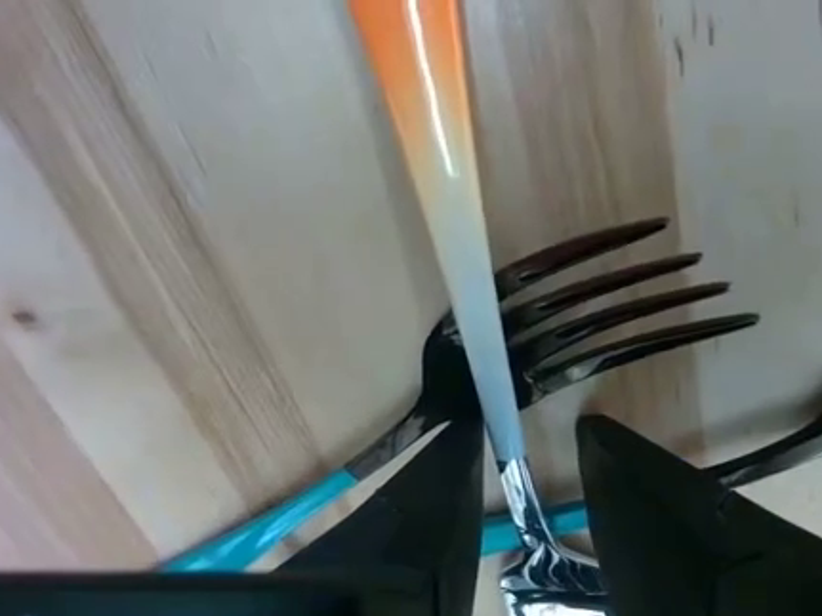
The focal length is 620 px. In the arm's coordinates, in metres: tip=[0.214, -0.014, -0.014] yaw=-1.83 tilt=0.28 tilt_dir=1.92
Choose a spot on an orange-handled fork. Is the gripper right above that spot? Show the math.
Orange-handled fork: pixel (435, 115)
Where the gripper would land: (550, 447)
Gap right in the image ≈ -0.017 m
Gap up in the image ≈ 0.057 m
Image right, in the arm's axes = (cos(yaw), sin(yaw)) = (cos(-1.83), sin(-1.83)) = (-0.256, -0.967)
Image up, in the arm's axes = (-sin(yaw), cos(yaw)) = (0.967, -0.256)
Move = gap right · image right + gap up · image up = -0.017 · (-0.256, -0.967) + 0.057 · (0.967, -0.256) = (0.059, 0.002) m
New position = tip + move = (0.214, -0.014) + (0.059, 0.002) = (0.273, -0.012) m
Distance to move = √(0.059² + 0.002²) = 0.059 m
Lined up (within 0.02 m)? 0.059 ≥ 0.02, so no
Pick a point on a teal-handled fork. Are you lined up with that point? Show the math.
Teal-handled fork: pixel (449, 374)
Where the gripper would land: (550, 447)
Gap right in the image ≈ -0.018 m
Gap up in the image ≈ 0.016 m
Image right, in the arm's axes = (cos(yaw), sin(yaw)) = (cos(-1.83), sin(-1.83)) = (-0.256, -0.967)
Image up, in the arm's axes = (-sin(yaw), cos(yaw)) = (0.967, -0.256)
Move = gap right · image right + gap up · image up = -0.018 · (-0.256, -0.967) + 0.016 · (0.967, -0.256) = (0.020, 0.013) m
New position = tip + move = (0.214, -0.014) + (0.020, 0.013) = (0.234, -0.001) m
Distance to move = √(0.020² + 0.013²) = 0.024 m
Lined up (within 0.02 m)? 0.024 ≥ 0.02, so no
